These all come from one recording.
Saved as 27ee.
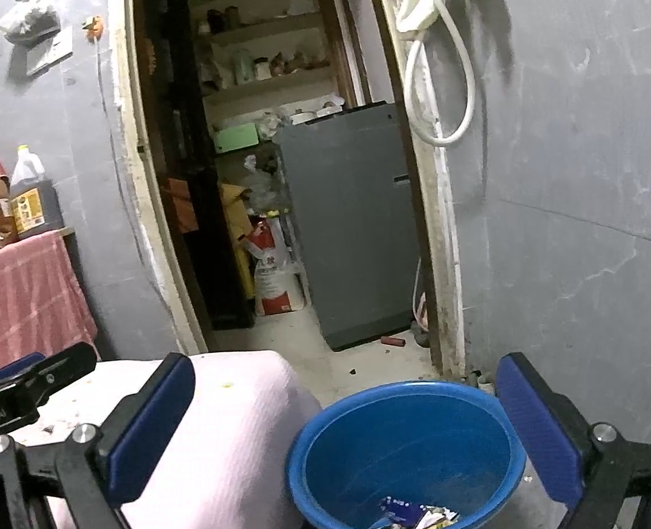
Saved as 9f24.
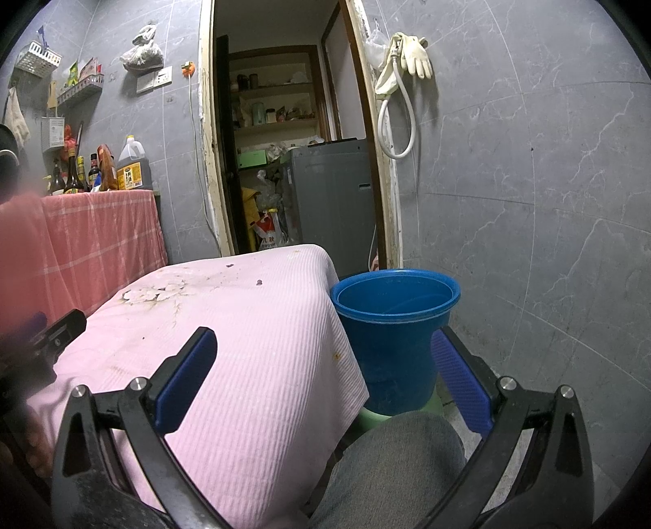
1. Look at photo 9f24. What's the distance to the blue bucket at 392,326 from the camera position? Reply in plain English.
The distance from the camera to the blue bucket at 392,326 is 14.9 inches.
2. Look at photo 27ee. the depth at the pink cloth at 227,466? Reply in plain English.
The range from the camera to the pink cloth at 227,466 is 10.3 inches.
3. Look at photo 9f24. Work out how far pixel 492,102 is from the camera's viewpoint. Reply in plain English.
Along the camera's viewing axis, pixel 492,102 is 18.7 inches out.
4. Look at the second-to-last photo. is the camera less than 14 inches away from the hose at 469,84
nope
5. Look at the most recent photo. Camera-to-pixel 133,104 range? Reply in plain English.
The photo places pixel 133,104 at a depth of 26.2 inches.
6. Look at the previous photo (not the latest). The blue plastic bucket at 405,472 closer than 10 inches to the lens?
nope
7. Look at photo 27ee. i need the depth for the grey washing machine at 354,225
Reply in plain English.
The distance between the lens and the grey washing machine at 354,225 is 47.5 inches.
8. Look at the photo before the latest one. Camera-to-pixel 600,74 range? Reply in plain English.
Seen from the camera, pixel 600,74 lies at a depth of 13.3 inches.
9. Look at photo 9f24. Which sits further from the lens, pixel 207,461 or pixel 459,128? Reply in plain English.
Of pixel 459,128 and pixel 207,461, the camera is farther from pixel 459,128.
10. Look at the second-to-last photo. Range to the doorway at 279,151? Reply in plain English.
The doorway at 279,151 is at a depth of 43.9 inches.
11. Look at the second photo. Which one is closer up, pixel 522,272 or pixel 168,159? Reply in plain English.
Of pixel 522,272 and pixel 168,159, the camera is closer to pixel 522,272.
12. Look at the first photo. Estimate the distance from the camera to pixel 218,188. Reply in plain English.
In camera coordinates, pixel 218,188 has a depth of 62.8 inches.
